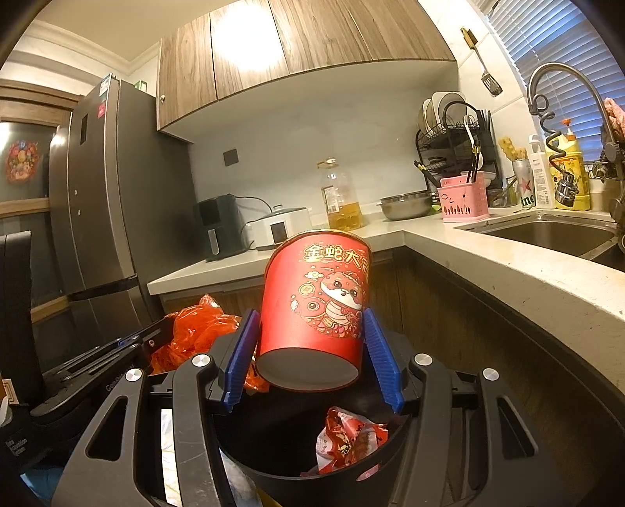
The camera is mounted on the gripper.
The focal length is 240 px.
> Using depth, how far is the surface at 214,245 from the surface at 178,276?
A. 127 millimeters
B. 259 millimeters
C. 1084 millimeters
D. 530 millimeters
B
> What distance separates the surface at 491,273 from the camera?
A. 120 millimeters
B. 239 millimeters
B
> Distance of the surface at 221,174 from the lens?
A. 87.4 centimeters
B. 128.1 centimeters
B
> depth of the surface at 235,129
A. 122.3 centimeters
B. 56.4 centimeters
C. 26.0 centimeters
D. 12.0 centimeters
A
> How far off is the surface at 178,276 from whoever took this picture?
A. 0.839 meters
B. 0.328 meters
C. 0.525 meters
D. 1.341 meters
A
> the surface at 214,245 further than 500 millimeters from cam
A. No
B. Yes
B
